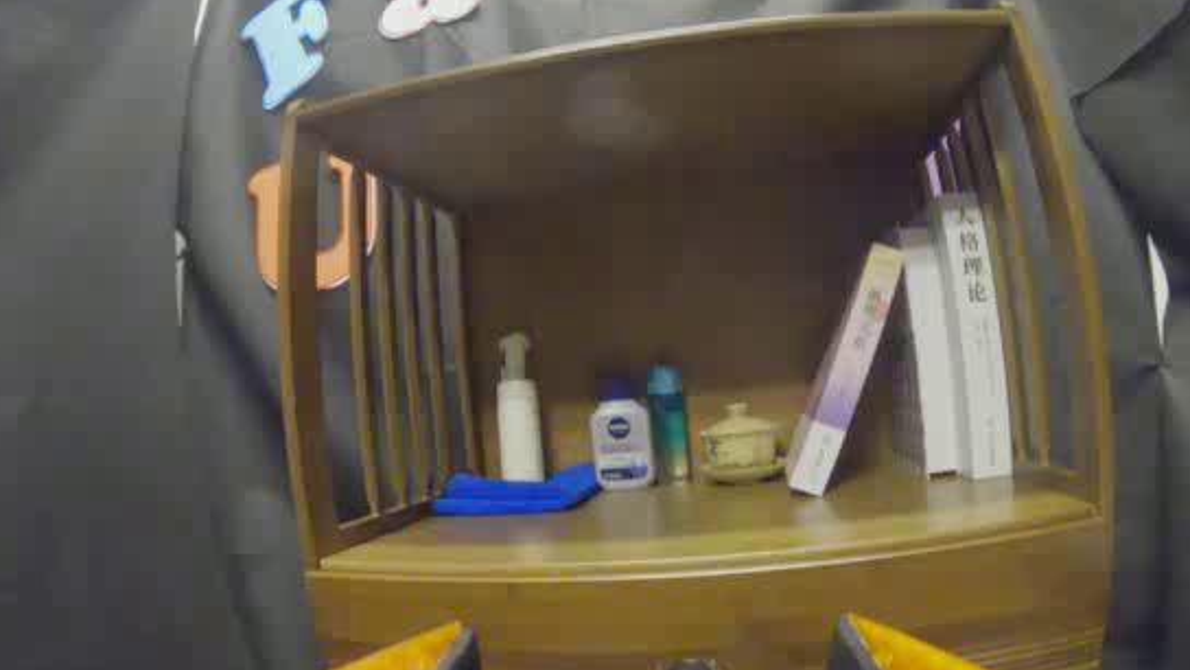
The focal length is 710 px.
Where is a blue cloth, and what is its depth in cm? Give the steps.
Pixel: (477, 493)
Opposite edges: (437, 498), (598, 484)
Apparent size = √((598 - 437)² + (498 - 484)²) = 162 px
True size ≈ 15.9 cm
Depth = focal length × true size / apparent size = 710 × 15.9 / 162 = 69.7 cm
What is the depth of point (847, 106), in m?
0.59
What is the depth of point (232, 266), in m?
1.15
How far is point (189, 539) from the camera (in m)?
1.08
